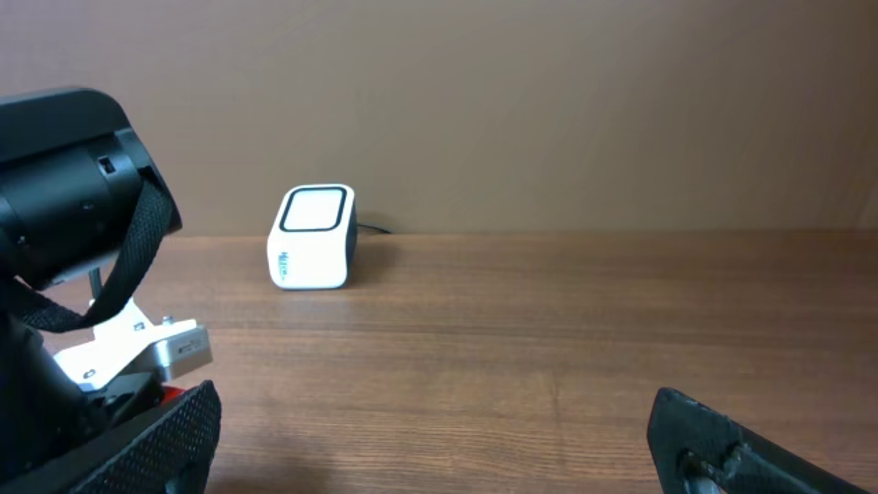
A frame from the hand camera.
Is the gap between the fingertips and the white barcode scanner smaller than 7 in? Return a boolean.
False
